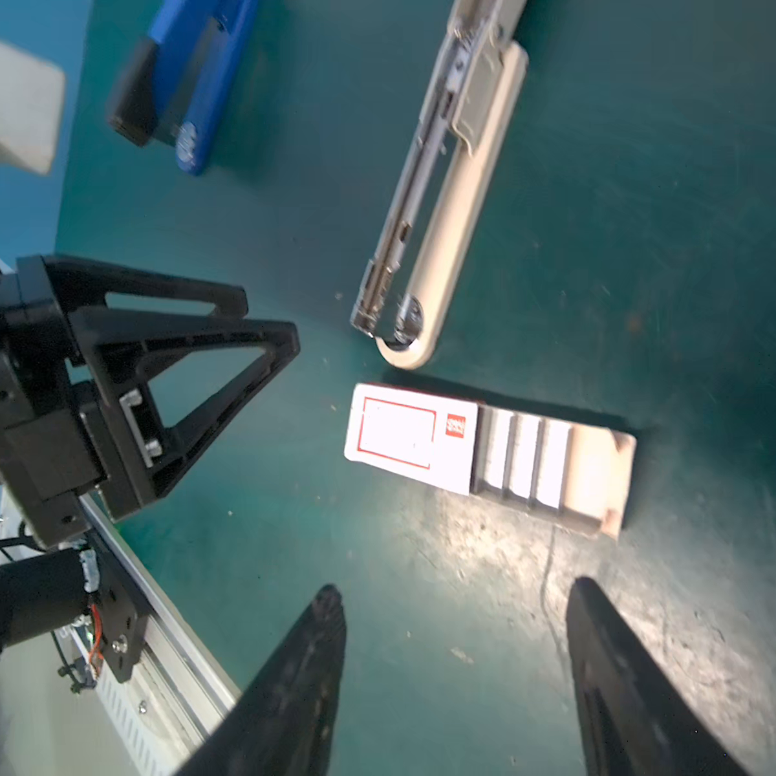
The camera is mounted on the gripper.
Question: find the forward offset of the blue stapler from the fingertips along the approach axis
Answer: 30.3 cm or so.

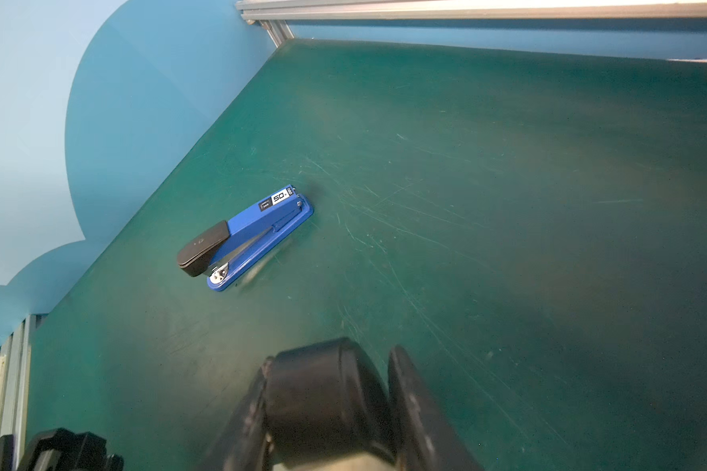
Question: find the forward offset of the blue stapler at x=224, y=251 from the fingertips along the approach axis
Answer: 18.2 cm or so.

